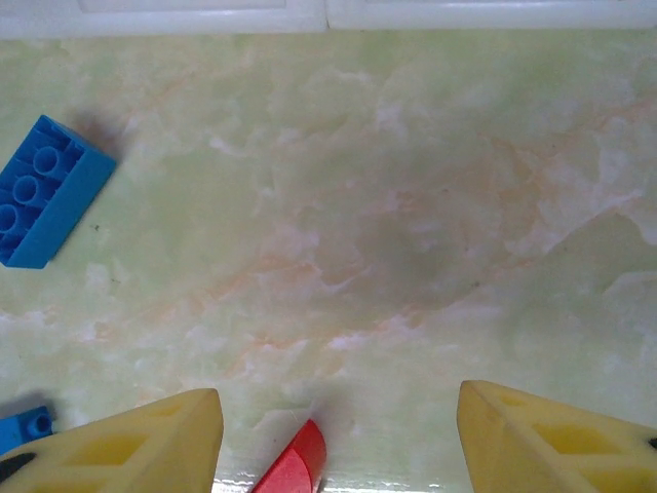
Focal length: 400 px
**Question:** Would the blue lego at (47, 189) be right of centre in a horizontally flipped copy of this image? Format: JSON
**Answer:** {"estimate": "yes"}

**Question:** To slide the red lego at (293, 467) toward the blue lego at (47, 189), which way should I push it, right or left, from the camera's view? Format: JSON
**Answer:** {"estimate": "left"}

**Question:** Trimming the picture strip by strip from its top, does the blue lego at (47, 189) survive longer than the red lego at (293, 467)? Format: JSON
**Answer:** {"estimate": "no"}

